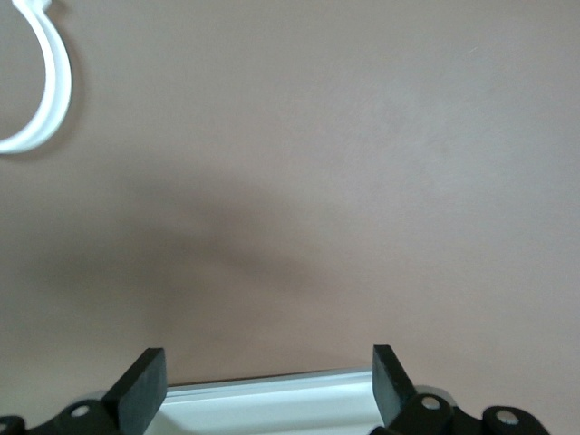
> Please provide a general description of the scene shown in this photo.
The photo shows a plain, beige-grey surface with soft shadows across it. A white, curved piece is partly visible at the upper left, and two black gripper fingers extend into view at the bottom. A pale, smooth object with a straight edge is visible between the fingers.
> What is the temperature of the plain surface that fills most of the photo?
The temperature of the surface cannot be determined from the photo.
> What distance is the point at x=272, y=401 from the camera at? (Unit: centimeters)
37.5
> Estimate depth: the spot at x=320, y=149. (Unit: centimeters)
34.8
